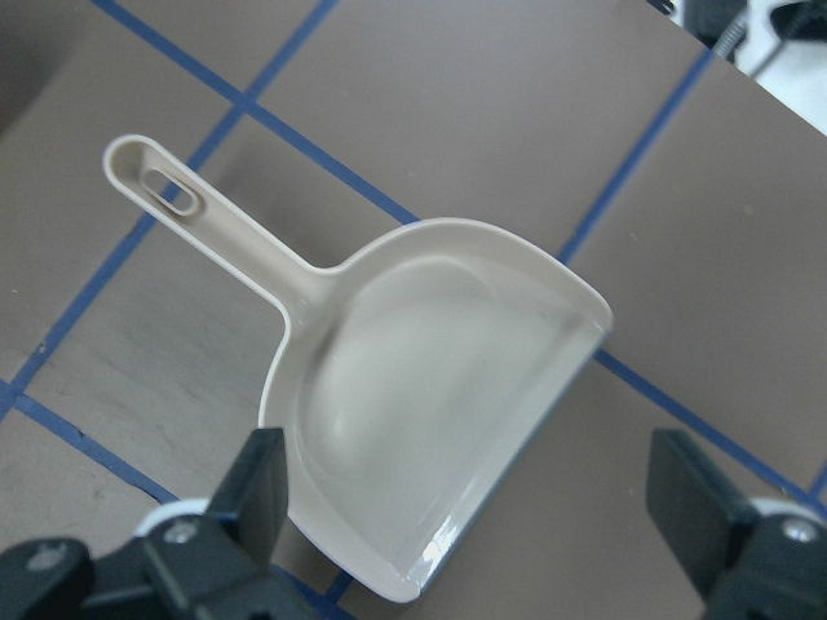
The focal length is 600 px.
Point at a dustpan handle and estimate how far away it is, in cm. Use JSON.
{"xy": [202, 216], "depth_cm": 39.0}
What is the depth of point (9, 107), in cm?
39.2
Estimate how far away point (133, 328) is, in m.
0.379
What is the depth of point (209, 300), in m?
0.387
